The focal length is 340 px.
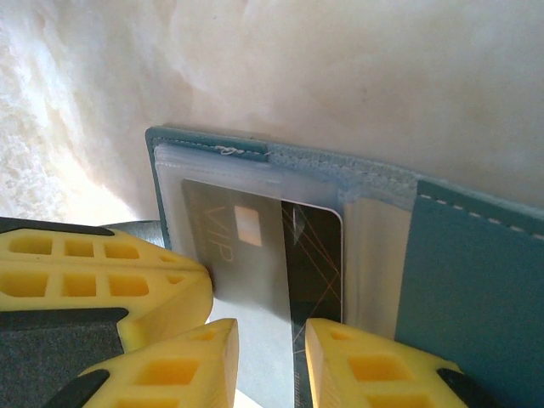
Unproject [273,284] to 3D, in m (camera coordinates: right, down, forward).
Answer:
(0.000, 0.022, 0.098)

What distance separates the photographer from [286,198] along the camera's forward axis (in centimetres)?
8.4

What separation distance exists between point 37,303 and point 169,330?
3.2cm

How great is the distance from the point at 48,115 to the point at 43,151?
0.044 m

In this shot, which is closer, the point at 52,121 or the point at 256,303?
the point at 256,303

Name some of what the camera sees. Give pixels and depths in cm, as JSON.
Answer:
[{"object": "credit card", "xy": [247, 247], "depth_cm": 9.9}]

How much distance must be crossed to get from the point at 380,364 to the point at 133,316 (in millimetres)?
57

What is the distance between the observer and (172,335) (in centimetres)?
9.2

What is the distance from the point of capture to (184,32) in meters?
0.097

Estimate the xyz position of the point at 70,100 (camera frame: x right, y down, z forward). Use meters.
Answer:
(-0.102, -0.054, 0.168)

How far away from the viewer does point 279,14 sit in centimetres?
7.5

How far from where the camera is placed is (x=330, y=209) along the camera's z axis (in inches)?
3.05

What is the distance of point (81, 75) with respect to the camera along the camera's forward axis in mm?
150

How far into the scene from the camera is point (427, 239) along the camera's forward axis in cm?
6.4

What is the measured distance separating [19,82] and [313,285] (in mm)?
229

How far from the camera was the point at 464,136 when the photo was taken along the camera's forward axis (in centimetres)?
6.0

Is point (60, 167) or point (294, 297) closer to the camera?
point (294, 297)
